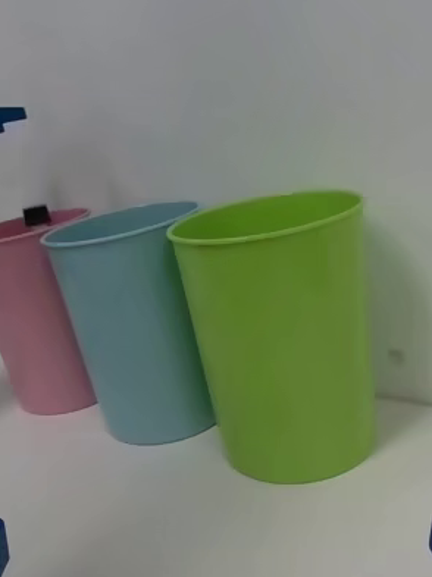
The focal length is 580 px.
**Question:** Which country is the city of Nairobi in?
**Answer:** Kenya

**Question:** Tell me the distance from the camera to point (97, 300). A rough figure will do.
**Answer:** 539 mm

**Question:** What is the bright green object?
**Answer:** It is an open-topped bin.

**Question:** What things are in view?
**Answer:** A pink bin, a light blue bin and a green bin stand on a white surface, with a small black object at the pink bin's rim and bits of dark blue at the photo's edges.

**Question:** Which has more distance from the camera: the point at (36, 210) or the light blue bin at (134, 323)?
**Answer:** the point at (36, 210)

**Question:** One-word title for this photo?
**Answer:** Bins

